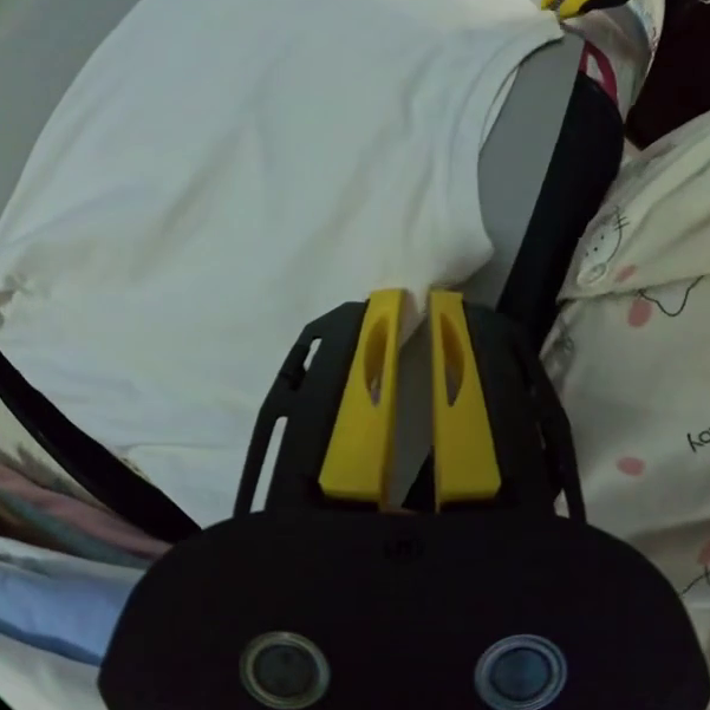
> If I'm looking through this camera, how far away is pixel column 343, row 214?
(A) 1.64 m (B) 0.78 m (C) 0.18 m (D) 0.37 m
(C) 0.18 m
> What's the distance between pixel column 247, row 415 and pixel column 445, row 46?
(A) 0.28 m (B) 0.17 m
(A) 0.28 m
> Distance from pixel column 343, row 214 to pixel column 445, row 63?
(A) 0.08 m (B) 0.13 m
(B) 0.13 m
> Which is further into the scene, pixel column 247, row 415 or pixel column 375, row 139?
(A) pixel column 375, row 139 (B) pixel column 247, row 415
(B) pixel column 247, row 415
